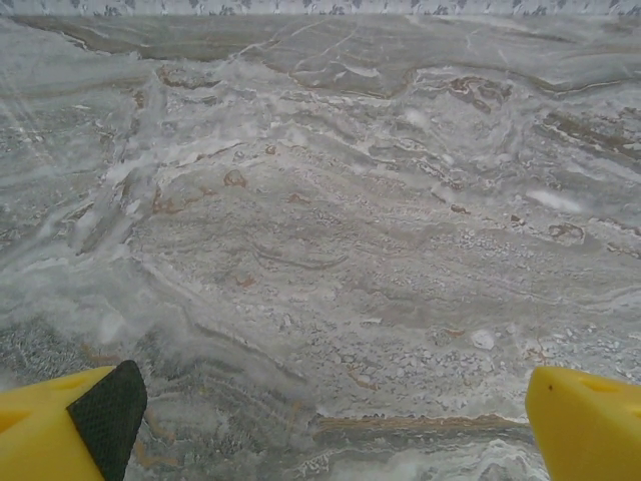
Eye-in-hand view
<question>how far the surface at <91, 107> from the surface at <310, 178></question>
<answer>17.5cm</answer>
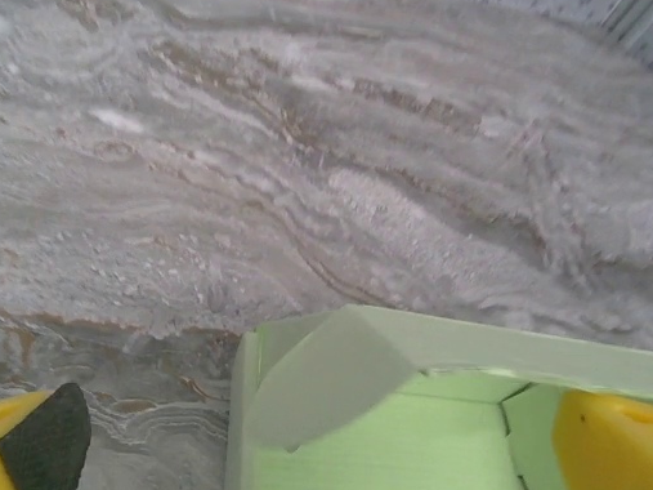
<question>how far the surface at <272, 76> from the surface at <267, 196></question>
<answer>12.3cm</answer>
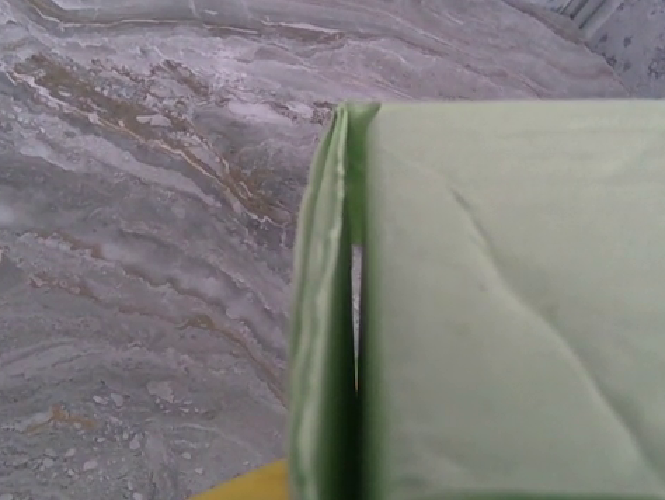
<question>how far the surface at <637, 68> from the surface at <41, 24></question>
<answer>69.5cm</answer>
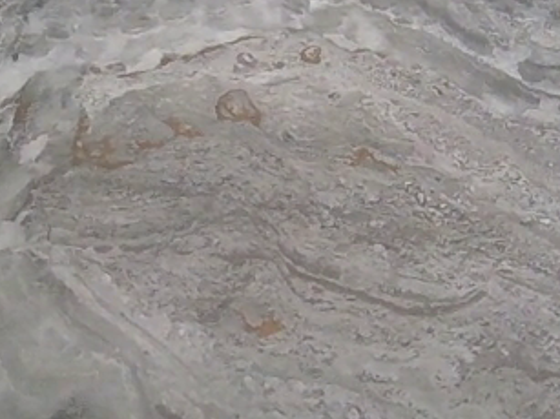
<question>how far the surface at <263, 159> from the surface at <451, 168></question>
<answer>5.3cm</answer>
